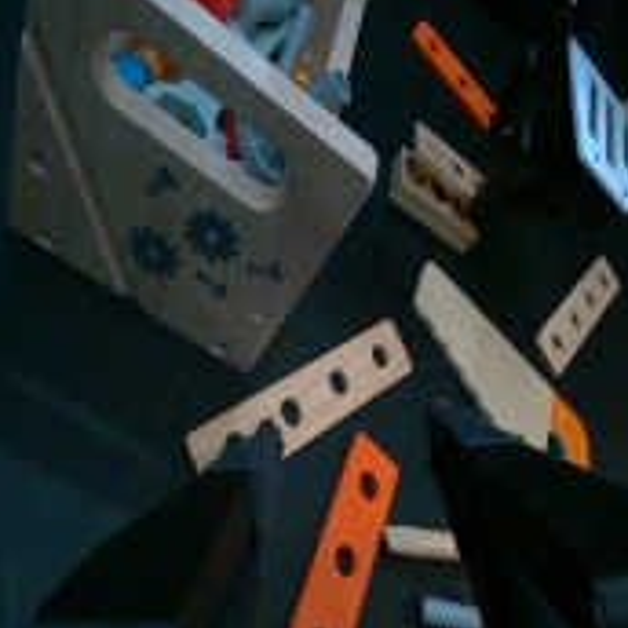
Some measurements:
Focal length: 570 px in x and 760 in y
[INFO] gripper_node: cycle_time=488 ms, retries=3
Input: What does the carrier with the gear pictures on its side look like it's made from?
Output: It looks like it is made of wood.
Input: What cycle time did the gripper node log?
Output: 488 ms
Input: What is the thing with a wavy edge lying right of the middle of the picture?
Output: a toy saw
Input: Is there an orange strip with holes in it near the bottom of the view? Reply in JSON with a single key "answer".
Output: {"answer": "yes"}
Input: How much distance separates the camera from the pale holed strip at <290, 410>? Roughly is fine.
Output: 12 in.
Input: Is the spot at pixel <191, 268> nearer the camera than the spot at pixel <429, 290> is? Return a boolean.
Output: True
